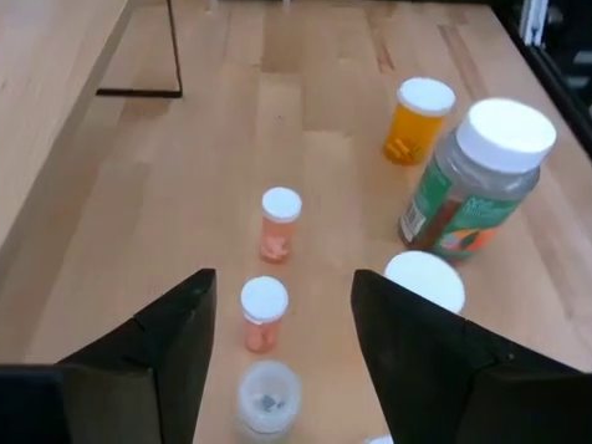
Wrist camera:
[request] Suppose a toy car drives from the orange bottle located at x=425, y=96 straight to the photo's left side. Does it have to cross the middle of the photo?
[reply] yes
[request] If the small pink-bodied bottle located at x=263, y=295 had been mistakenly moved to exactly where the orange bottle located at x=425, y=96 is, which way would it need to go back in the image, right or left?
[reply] left
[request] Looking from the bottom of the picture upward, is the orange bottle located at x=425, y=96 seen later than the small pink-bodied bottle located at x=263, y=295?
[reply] yes
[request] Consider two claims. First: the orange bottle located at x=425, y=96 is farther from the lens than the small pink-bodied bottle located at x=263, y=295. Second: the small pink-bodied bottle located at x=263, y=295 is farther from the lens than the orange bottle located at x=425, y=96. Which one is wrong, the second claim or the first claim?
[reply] the second claim
